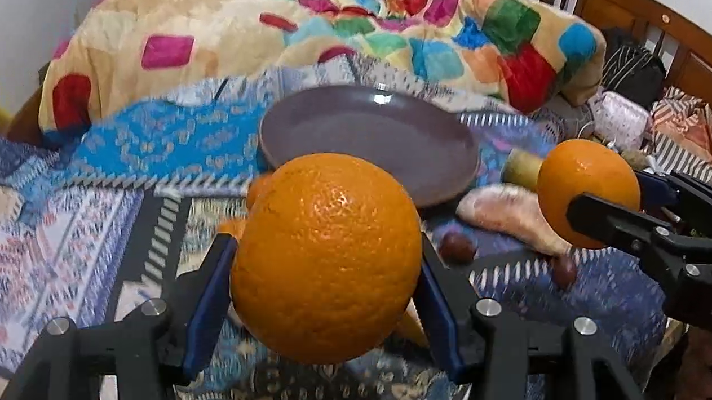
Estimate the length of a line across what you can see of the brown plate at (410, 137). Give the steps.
True size ≈ 19.3 cm
Edges: (267, 111), (477, 168)
Size in pixels = √((477 − 267)² + (168 − 111)²) = 218 px
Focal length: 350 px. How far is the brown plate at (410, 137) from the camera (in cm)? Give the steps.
Depth = focal length × true size / size in pixels = 350 × 19.3 / 218 = 31.0 cm
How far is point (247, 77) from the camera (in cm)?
53.2
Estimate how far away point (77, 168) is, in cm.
25.9
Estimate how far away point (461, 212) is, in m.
0.240
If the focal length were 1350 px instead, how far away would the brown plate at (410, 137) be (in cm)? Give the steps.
Depth = focal length × true size / size in pixels = 1350 × 19.3 / 218 = 119.5 cm
